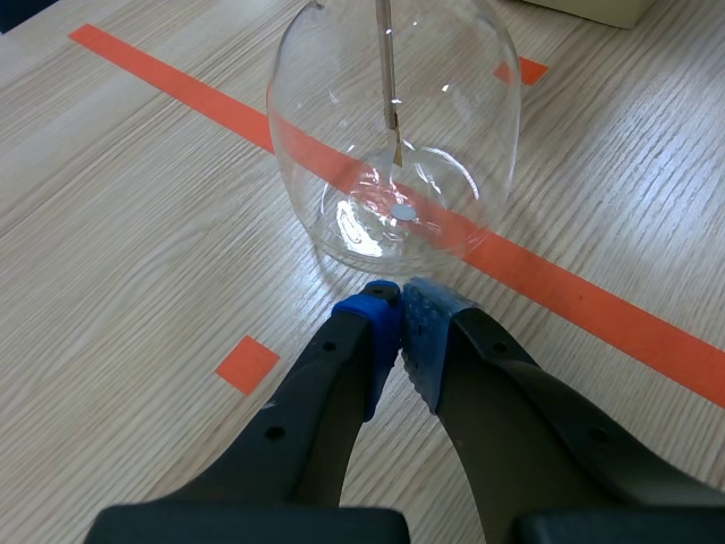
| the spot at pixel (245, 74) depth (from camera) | 28 cm |
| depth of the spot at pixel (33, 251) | 23 cm |
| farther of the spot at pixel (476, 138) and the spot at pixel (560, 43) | the spot at pixel (560, 43) |
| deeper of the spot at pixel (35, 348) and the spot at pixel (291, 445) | the spot at pixel (35, 348) |
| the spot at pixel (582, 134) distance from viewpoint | 22 cm |
